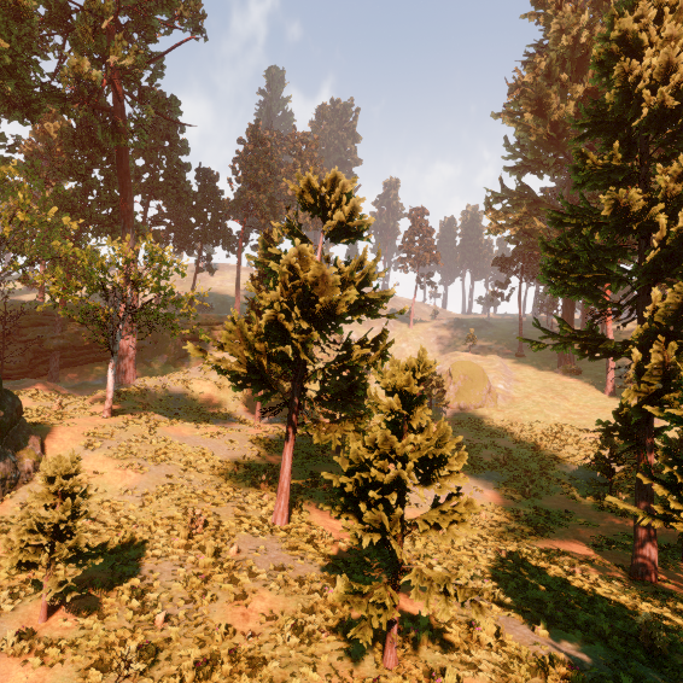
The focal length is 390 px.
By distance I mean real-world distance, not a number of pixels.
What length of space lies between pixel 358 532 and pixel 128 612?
631 cm

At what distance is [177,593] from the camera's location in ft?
32.4

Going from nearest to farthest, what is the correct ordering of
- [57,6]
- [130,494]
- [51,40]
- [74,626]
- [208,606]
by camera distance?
[74,626]
[208,606]
[130,494]
[57,6]
[51,40]

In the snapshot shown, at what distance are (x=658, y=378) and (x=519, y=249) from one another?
56.5 m

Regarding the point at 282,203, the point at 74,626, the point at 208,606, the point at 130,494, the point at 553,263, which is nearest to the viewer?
the point at 74,626

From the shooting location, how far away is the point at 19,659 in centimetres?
725

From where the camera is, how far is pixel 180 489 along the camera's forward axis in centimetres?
1576

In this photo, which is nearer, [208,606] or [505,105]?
[208,606]

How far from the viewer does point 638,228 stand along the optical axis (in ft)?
48.1

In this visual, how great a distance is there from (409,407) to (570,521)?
17.1 m

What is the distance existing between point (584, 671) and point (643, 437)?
377 inches

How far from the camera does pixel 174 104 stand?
3925 centimetres

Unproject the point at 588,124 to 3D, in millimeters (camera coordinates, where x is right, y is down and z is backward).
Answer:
(10940, -9643, -17568)

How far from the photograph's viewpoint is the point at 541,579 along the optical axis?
1327 centimetres

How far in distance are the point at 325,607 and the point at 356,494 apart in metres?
4.04

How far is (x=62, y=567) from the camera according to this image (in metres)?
10.2

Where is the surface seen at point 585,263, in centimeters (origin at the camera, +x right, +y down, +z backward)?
(946, -303, -1536)

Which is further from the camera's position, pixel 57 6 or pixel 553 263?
pixel 57 6

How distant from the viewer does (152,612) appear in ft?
29.3

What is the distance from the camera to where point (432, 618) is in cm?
955

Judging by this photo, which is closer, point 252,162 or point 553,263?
point 553,263

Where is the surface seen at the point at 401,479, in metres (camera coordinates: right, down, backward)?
(1.02, 2.40, -6.75)

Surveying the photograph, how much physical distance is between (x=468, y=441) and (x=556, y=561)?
1717cm
